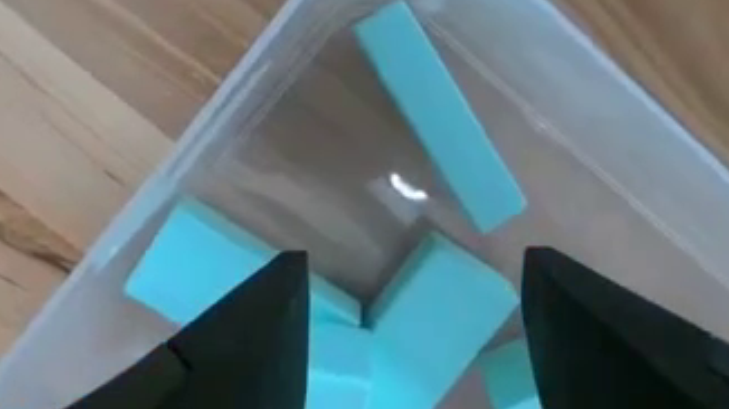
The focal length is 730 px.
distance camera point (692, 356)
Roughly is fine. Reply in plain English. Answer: 0.07 m from the camera.
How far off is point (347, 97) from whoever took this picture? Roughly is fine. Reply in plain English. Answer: 0.21 m, roughly.
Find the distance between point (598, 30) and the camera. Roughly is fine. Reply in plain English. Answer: 0.21 m or so.
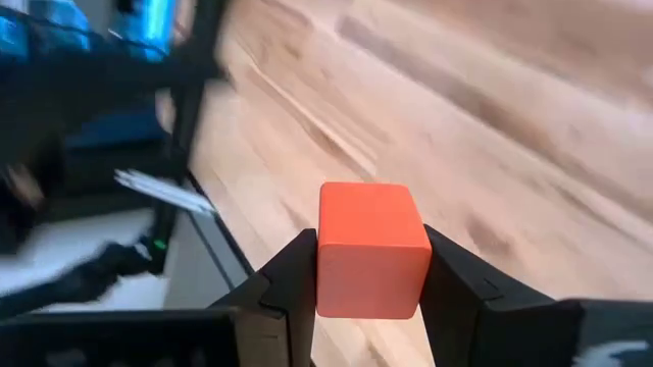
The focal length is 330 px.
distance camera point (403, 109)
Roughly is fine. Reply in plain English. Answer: 0.27 m from the camera.
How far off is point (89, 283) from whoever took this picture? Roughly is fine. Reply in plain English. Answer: 0.60 m, roughly.
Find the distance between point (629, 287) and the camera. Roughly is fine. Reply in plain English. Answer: 0.18 m or so.
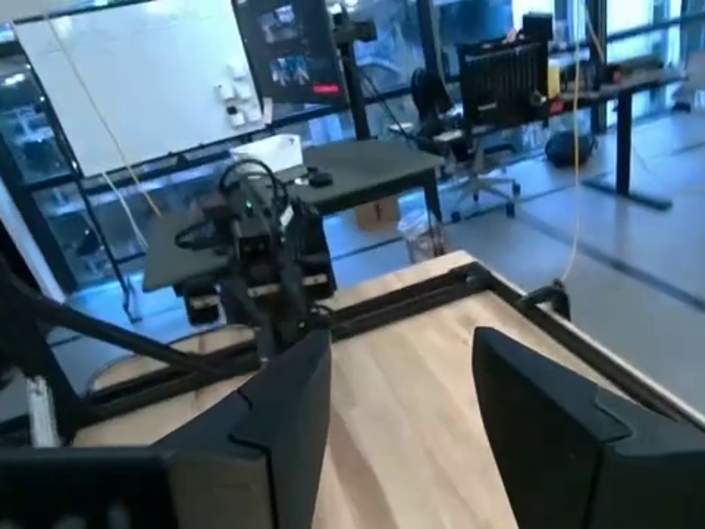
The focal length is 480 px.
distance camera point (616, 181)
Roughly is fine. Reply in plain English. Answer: 3.47 m from the camera.
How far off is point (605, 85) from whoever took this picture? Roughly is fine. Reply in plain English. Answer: 2.63 m, roughly.
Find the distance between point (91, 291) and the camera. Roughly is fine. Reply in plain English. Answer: 3.56 m or so.
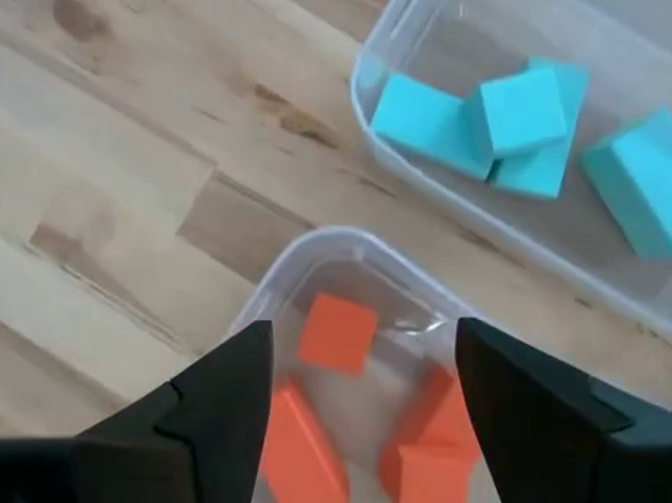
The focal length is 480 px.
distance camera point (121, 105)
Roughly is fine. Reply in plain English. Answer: 0.24 m from the camera.
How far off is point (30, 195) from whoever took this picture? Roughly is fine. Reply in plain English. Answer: 0.24 m, roughly.
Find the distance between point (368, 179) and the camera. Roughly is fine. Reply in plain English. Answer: 0.25 m or so.
